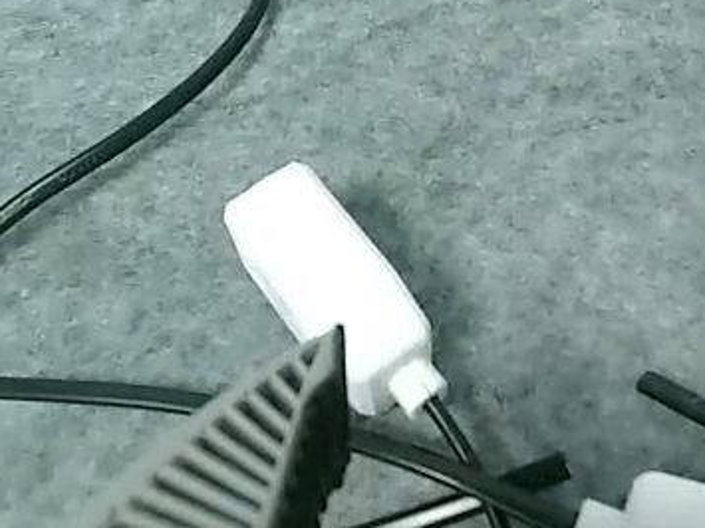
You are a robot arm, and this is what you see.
(1) Test: the white connector at pixel (320, 272) width greater than 1 cm? (Y/N)
Solution: Y
(2) Work out how long the white connector at pixel (320, 272) is. Measure in cm.
Solution: 5.9
